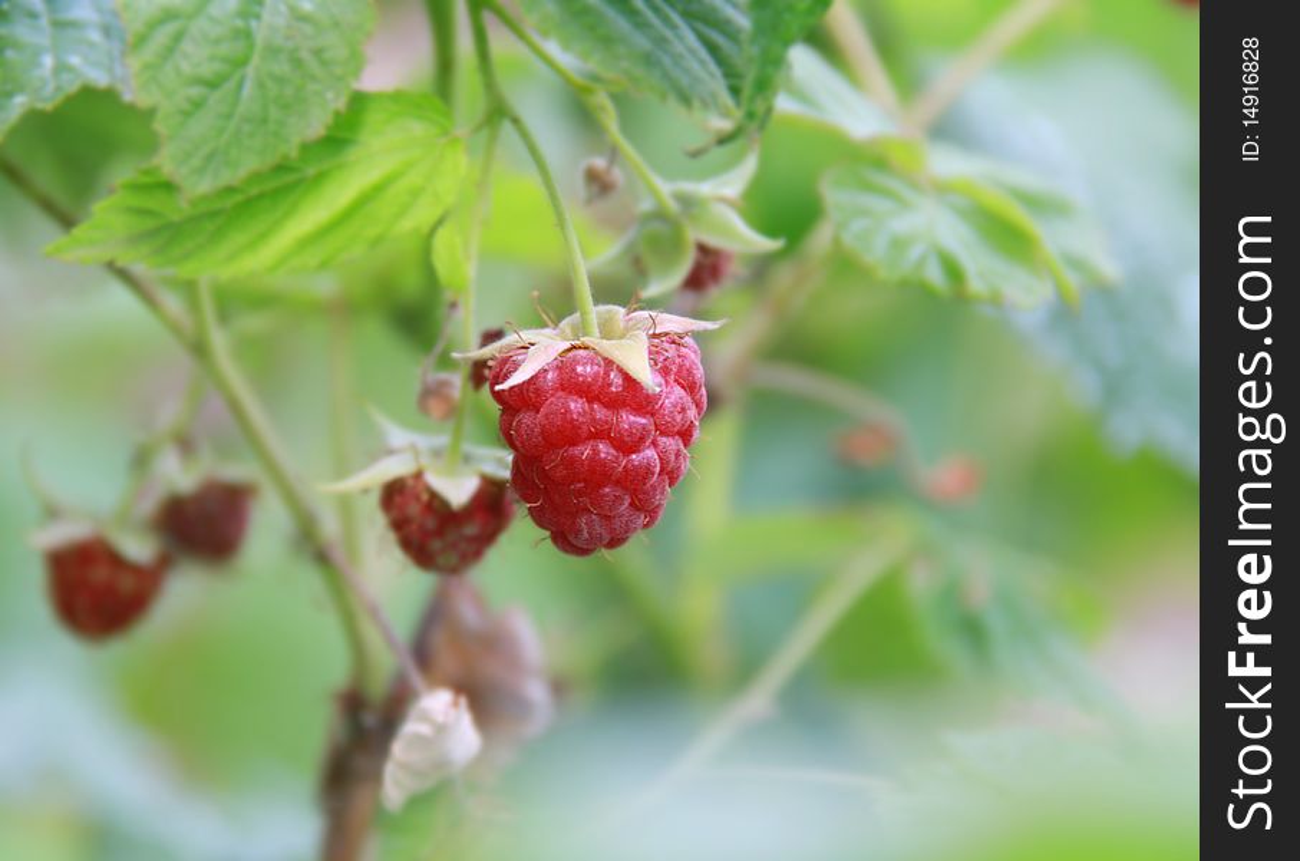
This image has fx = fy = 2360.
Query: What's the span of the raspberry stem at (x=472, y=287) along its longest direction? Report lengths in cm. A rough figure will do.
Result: 3
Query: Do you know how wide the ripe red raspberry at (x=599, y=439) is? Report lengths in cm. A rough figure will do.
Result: 2
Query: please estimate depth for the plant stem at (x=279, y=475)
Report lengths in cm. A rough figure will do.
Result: 25
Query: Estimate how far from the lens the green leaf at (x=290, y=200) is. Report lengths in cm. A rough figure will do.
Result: 21
